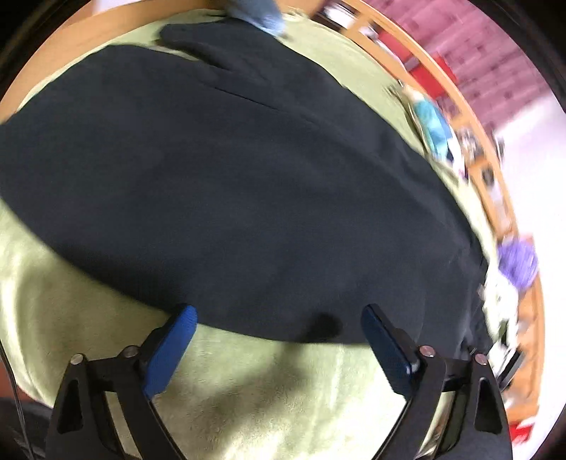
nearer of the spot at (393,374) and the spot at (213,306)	the spot at (393,374)
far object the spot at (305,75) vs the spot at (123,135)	the spot at (305,75)
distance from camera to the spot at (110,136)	104 millimeters
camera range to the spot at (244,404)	105 millimeters
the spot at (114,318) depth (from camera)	87 millimeters
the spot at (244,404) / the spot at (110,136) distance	200 millimeters
